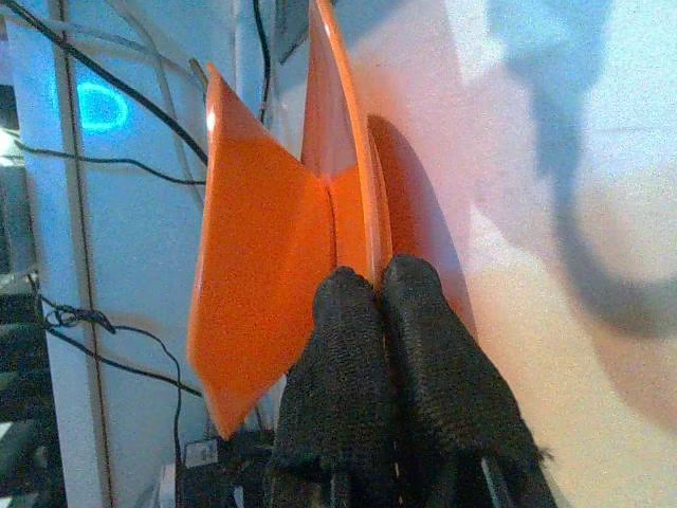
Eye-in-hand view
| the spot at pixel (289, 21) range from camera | 0.335 meters |
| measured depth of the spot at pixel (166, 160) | 0.429 meters |
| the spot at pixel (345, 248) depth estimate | 0.191 meters |
